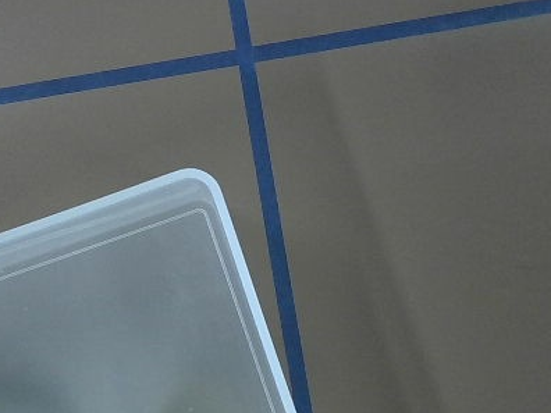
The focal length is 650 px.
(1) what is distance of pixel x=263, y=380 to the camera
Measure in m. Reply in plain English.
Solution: From where the picture was taken, pixel x=263, y=380 is about 0.388 m away.
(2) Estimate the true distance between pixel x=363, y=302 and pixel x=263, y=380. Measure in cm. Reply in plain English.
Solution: Between pixel x=363, y=302 and pixel x=263, y=380, the distance is 7.5 cm.
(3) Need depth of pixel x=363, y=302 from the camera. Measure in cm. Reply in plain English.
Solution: The range from the camera to pixel x=363, y=302 is 39.2 cm.
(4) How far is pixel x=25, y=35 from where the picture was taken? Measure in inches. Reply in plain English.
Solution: The estimated depth of pixel x=25, y=35 from the camera is 15.1 in.
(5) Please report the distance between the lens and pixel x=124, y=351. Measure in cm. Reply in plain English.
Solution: Seen from the camera, pixel x=124, y=351 lies at a depth of 38.5 cm.
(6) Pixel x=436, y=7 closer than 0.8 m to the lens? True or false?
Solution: True
